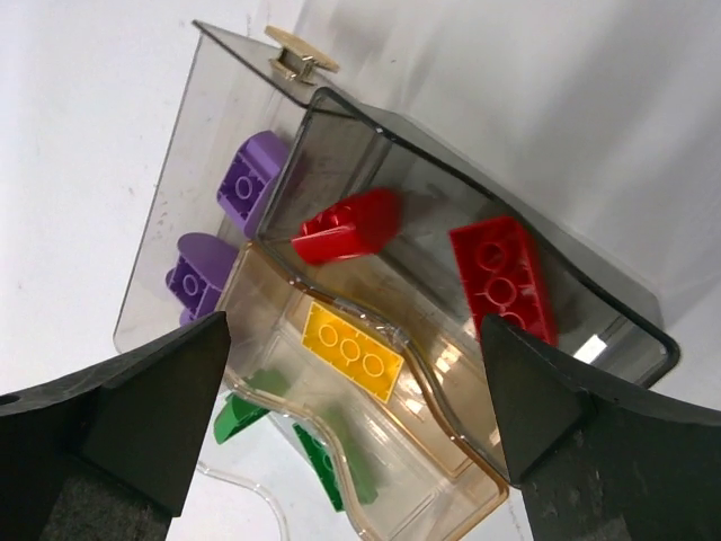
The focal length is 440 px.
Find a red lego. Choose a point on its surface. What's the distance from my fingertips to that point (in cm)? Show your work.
Where the fingertips would meet: at (353, 324), depth ≈ 14.9 cm
Red lego: at (497, 258), depth ≈ 19.0 cm
Forward = object depth - fingertip depth = 19.0 - 14.9 = 4.1 cm
Right of the fingertips ≈ 6.0 cm
Down from the fingertips ≈ -2.3 cm
Total distance = √(forward² + right² + down²) = √(4.1² + 6.0² + (-2.3)²) = 7.6 cm
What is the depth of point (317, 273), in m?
0.21
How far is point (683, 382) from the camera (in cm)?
18.8
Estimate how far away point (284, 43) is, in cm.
20.5
